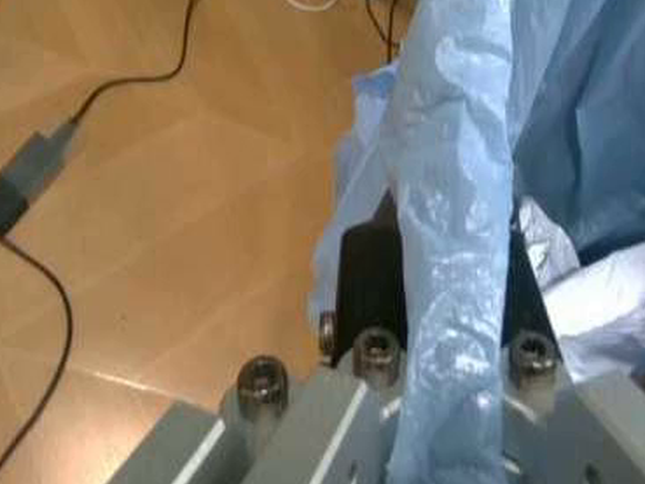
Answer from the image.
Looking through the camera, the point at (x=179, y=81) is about 107 centimetres away.
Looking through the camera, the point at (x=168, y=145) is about 103 centimetres away.
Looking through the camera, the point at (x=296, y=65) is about 115 centimetres away.
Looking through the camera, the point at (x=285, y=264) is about 101 centimetres away.
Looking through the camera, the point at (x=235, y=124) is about 108 centimetres away.
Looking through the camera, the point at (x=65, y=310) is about 90 centimetres away.
